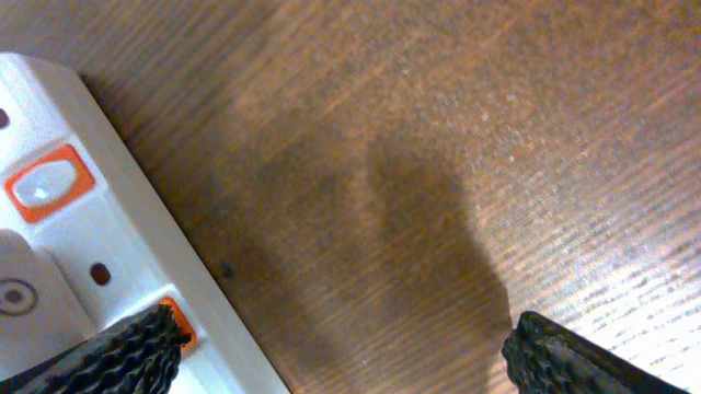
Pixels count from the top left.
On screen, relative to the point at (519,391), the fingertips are higher.
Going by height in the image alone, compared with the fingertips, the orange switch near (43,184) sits higher.
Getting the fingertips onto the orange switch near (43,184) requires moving 8.9cm left, 3.1cm up and 2.3cm forward.
